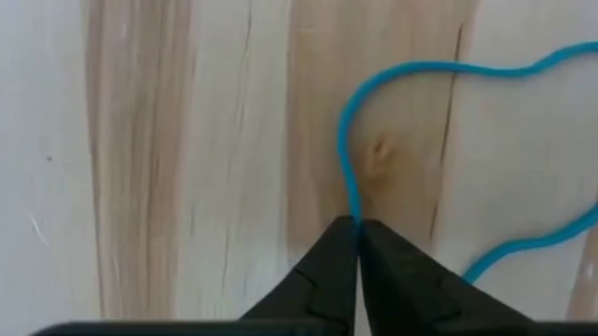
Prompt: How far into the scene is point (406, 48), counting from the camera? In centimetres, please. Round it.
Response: approx. 7 cm

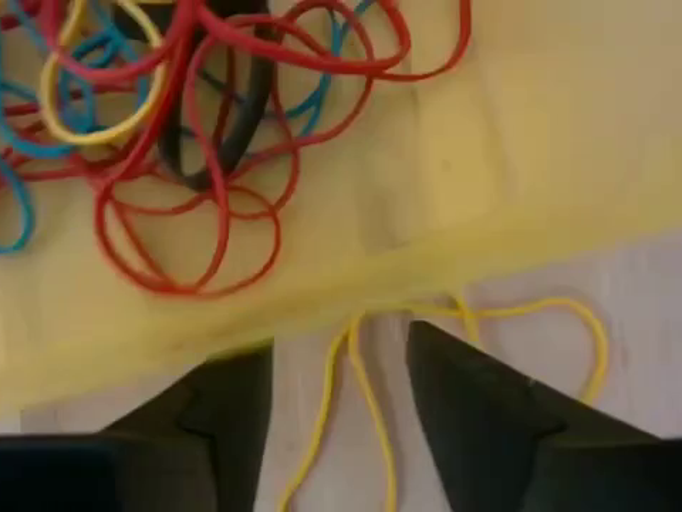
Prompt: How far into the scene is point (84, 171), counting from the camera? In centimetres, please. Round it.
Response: approx. 11 cm

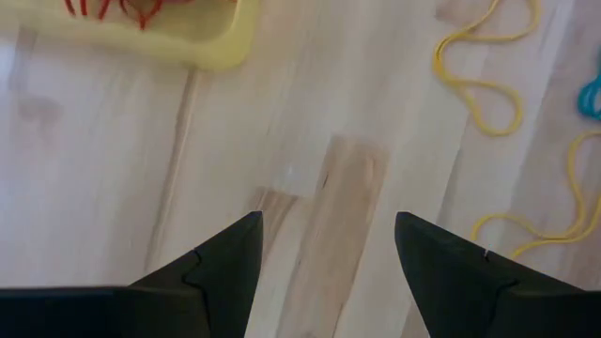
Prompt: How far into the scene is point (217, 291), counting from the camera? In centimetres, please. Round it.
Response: approx. 6 cm

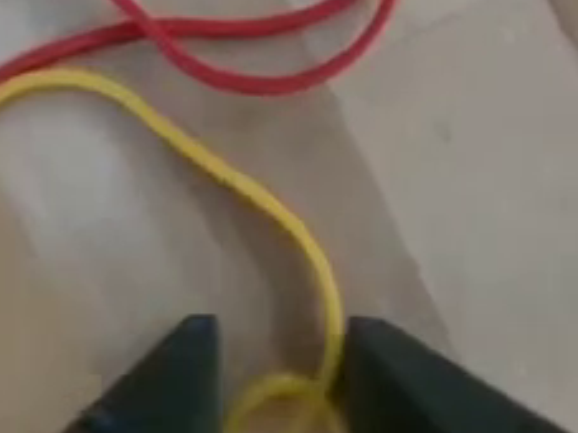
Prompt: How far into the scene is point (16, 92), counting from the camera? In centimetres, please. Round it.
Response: approx. 9 cm

